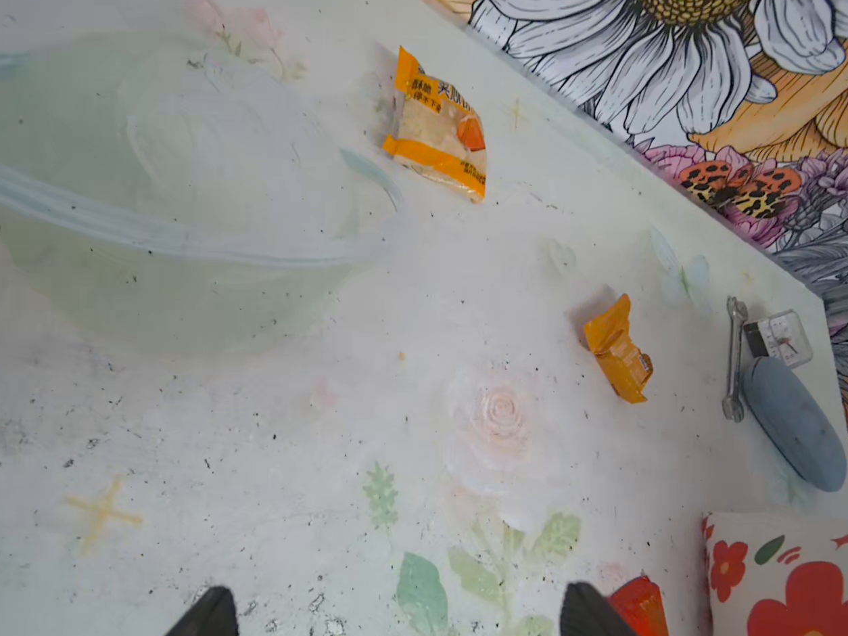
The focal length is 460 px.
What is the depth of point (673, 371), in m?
0.445
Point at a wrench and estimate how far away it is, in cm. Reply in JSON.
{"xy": [734, 356], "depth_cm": 50.1}
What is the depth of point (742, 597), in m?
0.344
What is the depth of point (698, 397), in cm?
45.5
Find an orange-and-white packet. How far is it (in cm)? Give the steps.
Location: (437, 131)
Edge pixels: (408, 167), (462, 96)
Size in pixels = sqrt((462 - 408)^2 + (167 - 96)^2) = 89 px
Physical size: about 6.9 cm
Distance from the camera = focal length * physical size / size in pixels = 460 * 6.9 / 89 = 35.7 cm
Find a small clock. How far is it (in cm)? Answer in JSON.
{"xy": [781, 336], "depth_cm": 52.2}
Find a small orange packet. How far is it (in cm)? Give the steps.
Location: (615, 356)
Edge pixels: (605, 311), (635, 403)
Size in pixels = sqrt((635 - 605)^2 + (403 - 311)^2) = 97 px
Physical size: about 7.8 cm
Distance from the camera = focal length * physical size / size in pixels = 460 * 7.8 / 97 = 37.0 cm
